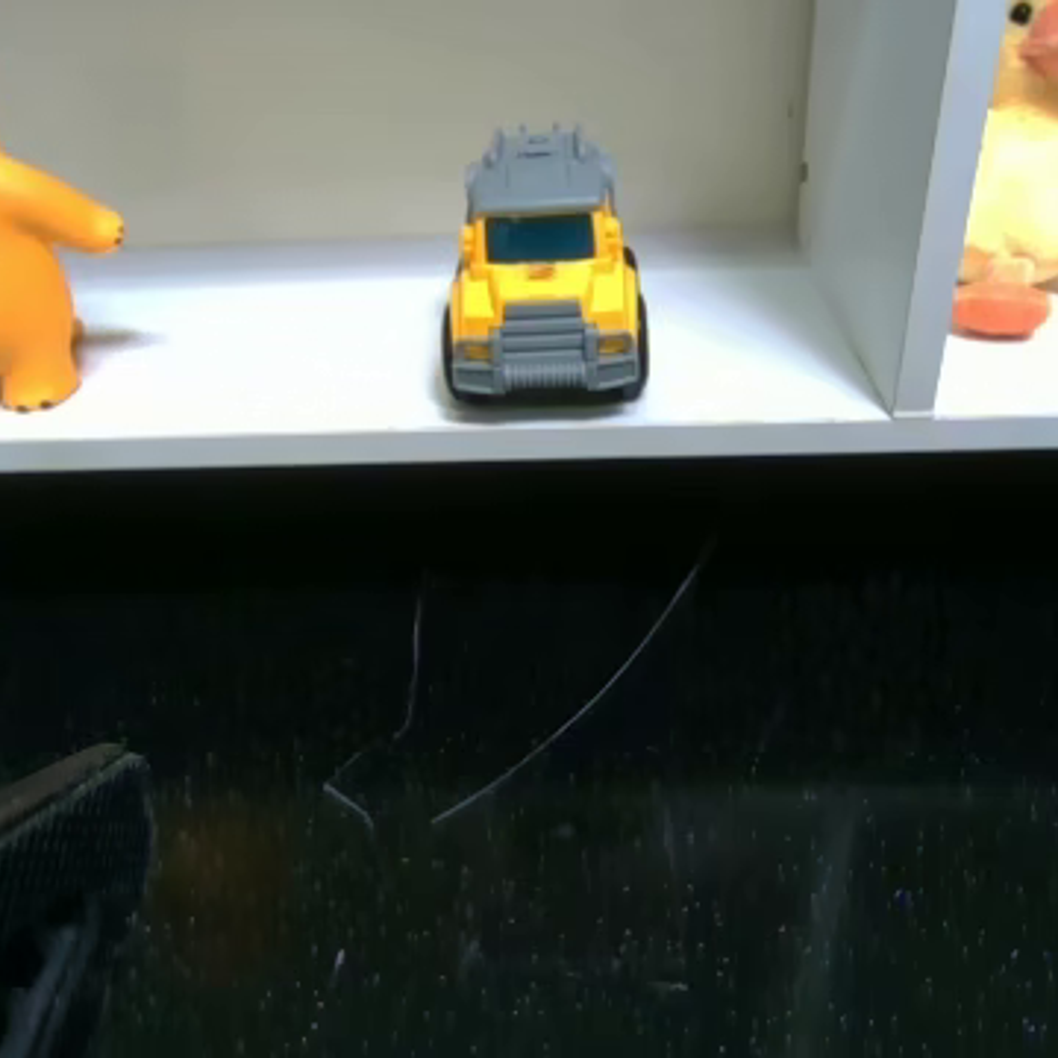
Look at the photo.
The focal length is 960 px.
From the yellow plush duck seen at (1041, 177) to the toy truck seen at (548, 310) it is 189 millimetres.
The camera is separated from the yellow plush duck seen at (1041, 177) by 328 millimetres.
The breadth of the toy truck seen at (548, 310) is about 53 millimetres.
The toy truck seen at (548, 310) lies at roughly 274 millimetres from the camera.
